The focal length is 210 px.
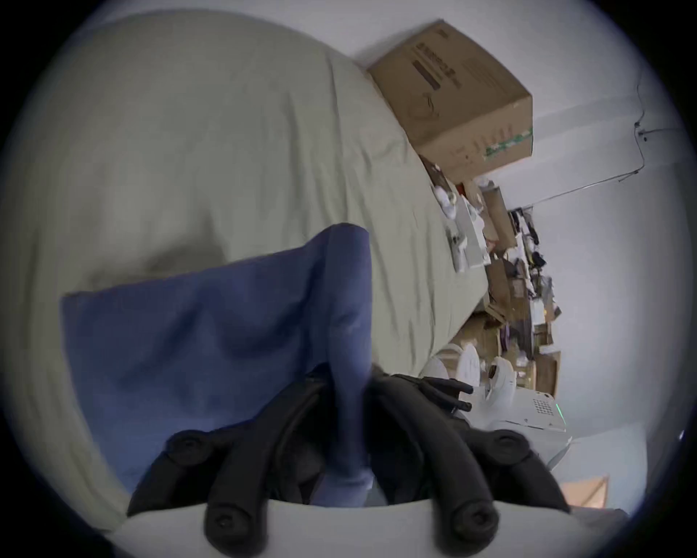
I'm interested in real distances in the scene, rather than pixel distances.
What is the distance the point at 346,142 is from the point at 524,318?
168.2 centimetres

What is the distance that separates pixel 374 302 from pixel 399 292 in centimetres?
6.7

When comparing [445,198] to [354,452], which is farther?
[445,198]

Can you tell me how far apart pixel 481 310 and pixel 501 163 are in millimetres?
851

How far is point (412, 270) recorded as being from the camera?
36.8cm

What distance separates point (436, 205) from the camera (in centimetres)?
57.6

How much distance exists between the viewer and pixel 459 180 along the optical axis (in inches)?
35.49

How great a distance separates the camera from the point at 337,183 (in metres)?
0.28

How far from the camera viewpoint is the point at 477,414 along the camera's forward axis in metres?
0.15

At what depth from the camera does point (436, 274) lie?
1.459ft

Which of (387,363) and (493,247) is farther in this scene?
(493,247)

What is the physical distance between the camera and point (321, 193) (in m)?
0.25

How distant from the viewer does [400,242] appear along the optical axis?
1.189 feet

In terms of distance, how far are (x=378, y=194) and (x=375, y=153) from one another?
0.12 meters

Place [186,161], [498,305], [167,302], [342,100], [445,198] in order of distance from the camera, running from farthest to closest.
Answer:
1. [498,305]
2. [445,198]
3. [342,100]
4. [186,161]
5. [167,302]

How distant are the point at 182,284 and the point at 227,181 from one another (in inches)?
4.50

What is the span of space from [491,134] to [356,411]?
897 millimetres

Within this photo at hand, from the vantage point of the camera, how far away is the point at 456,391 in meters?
0.19

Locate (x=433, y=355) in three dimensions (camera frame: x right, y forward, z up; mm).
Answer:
(171, 376, -151)

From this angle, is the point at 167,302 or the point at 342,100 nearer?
the point at 167,302

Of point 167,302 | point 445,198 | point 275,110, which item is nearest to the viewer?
point 167,302

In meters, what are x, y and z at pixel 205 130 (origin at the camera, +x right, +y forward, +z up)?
(-0.162, 0.155, 0.169)

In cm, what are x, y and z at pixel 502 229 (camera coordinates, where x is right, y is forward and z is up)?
(122.5, 132.1, 40.0)
